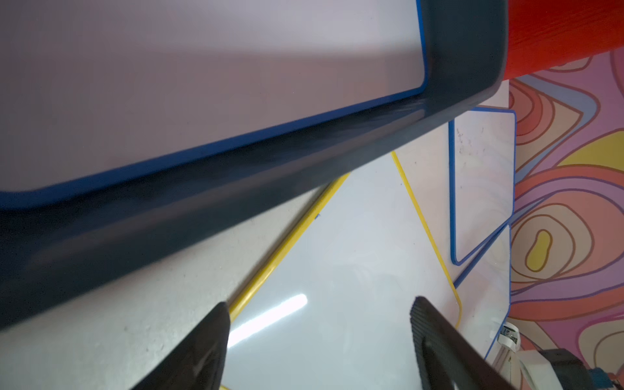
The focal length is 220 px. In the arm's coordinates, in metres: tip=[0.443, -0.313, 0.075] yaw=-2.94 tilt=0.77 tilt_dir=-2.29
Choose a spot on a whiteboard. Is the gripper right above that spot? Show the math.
Whiteboard: pixel (482, 132)
Where the gripper would land: (259, 274)
Gap right in the image ~ 0.368 m
Gap up in the image ~ 0.131 m
Image right, in the arm's axes = (cos(yaw), sin(yaw)) = (cos(-2.94), sin(-2.94)) = (-0.980, -0.200)
Image up, in the arm's axes = (-sin(yaw), cos(yaw)) = (0.200, -0.980)
Move = gap right * image right + gap up * image up = 0.368 * (-0.980, -0.200) + 0.131 * (0.200, -0.980) = (-0.334, -0.202) m
Goal = tip + move = (0.443, -0.313) + (-0.334, -0.202) = (0.109, -0.515) m
Length of the move = sqrt((-0.334)**2 + (-0.202)**2) = 0.390 m
Lined up (within 0.02 m)? 0.390 >= 0.02, so no
